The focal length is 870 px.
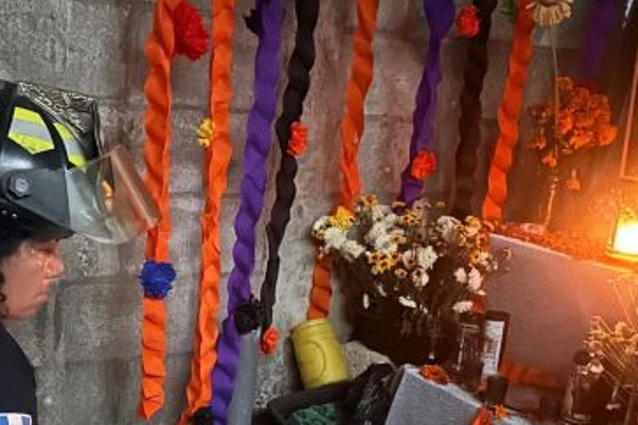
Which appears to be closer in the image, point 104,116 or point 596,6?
point 104,116

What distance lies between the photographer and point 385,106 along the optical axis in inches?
144

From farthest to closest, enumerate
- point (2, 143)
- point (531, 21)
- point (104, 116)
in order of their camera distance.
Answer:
point (531, 21), point (104, 116), point (2, 143)

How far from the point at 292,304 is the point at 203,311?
62 centimetres

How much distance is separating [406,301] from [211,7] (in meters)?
1.30

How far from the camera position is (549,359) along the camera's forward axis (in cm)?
313

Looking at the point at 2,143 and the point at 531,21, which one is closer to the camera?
the point at 2,143

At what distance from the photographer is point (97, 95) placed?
2.95m

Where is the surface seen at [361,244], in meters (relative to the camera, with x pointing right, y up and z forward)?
(0.17, -0.13, 3.55)

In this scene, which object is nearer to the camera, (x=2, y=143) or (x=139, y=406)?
(x=2, y=143)

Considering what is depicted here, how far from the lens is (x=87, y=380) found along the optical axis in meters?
3.15

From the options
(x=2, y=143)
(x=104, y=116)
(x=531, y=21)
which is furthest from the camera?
(x=531, y=21)

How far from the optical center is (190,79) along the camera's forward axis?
3143mm

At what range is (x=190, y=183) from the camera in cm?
323

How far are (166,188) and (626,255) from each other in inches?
62.2

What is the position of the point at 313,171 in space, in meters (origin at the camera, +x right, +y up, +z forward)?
(-0.02, 0.16, 3.54)

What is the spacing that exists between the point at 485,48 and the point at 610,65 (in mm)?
598

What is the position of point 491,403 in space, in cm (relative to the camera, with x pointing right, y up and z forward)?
(59, -65, 295)

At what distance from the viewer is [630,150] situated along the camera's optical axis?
3.53 m

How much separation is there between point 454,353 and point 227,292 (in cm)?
89

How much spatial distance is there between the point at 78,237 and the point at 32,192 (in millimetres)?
1572

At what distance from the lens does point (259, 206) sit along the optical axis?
315cm

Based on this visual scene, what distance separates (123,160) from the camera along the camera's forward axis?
1791mm
